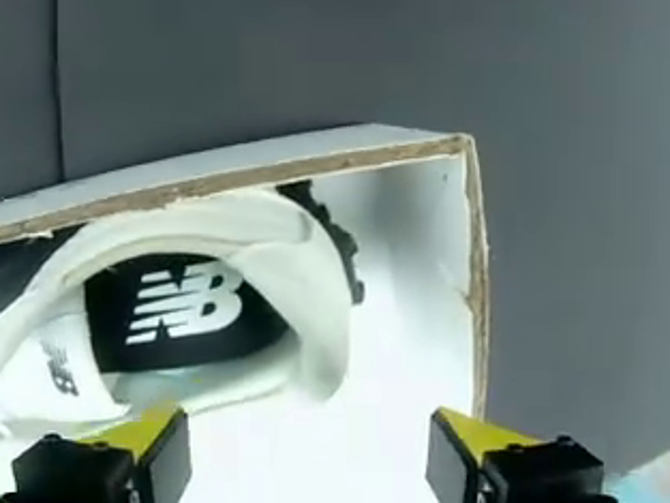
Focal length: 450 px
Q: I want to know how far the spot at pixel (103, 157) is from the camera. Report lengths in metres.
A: 0.199 m
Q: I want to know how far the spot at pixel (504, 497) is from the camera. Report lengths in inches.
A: 2.6 in
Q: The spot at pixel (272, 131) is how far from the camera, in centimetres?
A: 21.2 cm
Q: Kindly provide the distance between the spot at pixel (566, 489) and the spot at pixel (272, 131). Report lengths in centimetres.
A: 19.2 cm
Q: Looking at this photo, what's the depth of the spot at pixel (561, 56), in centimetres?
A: 22.7 cm
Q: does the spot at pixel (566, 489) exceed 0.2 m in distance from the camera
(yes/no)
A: No
